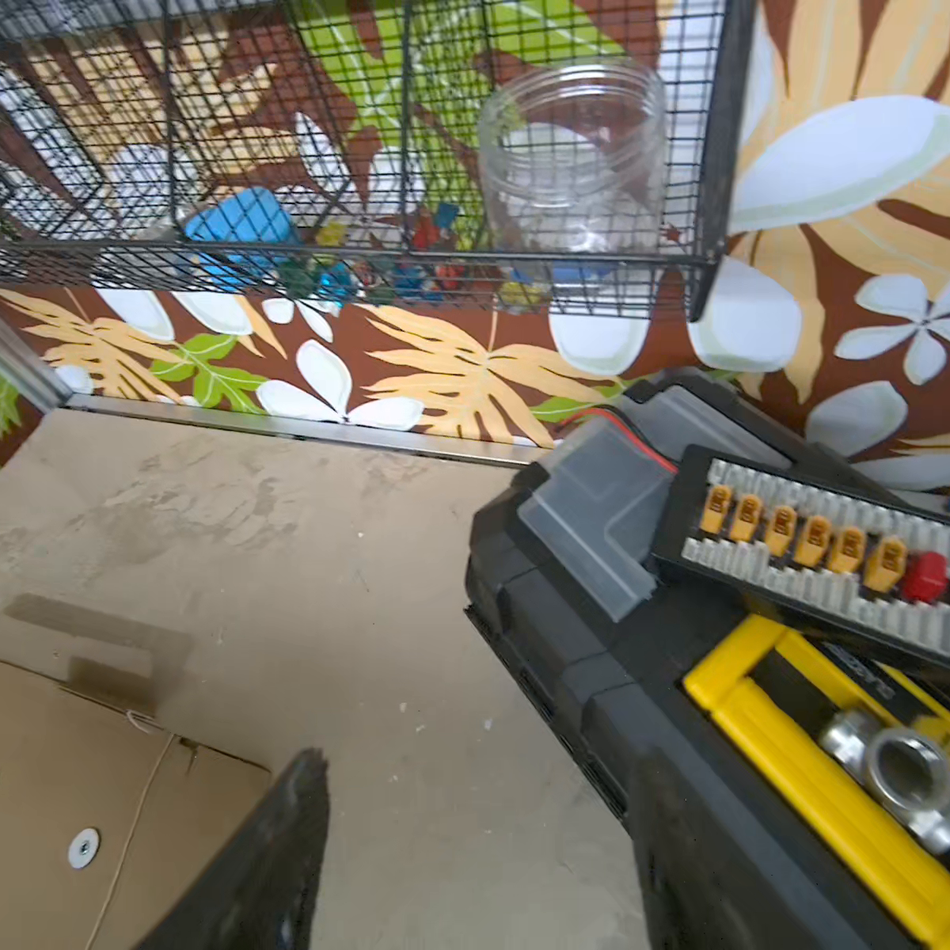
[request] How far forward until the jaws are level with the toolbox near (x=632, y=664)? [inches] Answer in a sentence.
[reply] The toolbox near (x=632, y=664) is 5 in ahead.
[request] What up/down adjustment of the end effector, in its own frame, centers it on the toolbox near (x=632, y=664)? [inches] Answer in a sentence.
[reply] Shift 4 in down.
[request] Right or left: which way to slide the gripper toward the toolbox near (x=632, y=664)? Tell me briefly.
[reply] Right for the toolbox near (x=632, y=664).
